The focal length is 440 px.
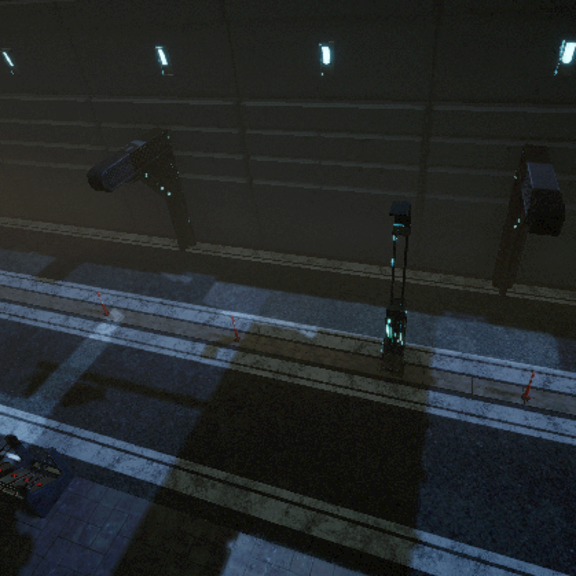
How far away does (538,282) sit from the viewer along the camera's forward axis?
14.7 metres

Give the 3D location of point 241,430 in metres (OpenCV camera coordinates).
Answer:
(-1.17, 3.57, 11.62)

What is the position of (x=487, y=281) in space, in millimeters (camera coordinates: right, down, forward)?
(6854, -290, 14952)

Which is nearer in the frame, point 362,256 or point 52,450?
point 52,450

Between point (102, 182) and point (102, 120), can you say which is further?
point (102, 120)

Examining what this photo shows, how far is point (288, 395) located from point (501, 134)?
931 cm

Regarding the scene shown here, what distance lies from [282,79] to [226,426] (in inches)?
398

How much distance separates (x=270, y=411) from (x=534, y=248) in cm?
968

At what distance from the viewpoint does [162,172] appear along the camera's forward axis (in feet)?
50.8

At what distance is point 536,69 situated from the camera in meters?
10.6

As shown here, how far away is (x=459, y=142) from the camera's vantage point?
12.3 metres

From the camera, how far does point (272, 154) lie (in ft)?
47.9

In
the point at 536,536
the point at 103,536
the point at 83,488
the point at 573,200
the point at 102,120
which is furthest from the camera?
the point at 102,120

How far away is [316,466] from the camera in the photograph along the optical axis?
1071 cm

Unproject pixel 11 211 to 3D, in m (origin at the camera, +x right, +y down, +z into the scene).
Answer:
(-13.49, -3.86, 21.63)

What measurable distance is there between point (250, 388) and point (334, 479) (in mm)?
3377

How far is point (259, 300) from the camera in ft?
50.3

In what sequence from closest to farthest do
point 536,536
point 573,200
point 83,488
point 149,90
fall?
1. point 536,536
2. point 83,488
3. point 573,200
4. point 149,90

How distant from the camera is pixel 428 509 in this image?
9.76 metres

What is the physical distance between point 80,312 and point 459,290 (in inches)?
515

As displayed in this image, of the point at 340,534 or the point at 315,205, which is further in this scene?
the point at 315,205

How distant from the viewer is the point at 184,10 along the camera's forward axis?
1238 centimetres

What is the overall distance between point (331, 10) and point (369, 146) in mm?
3938
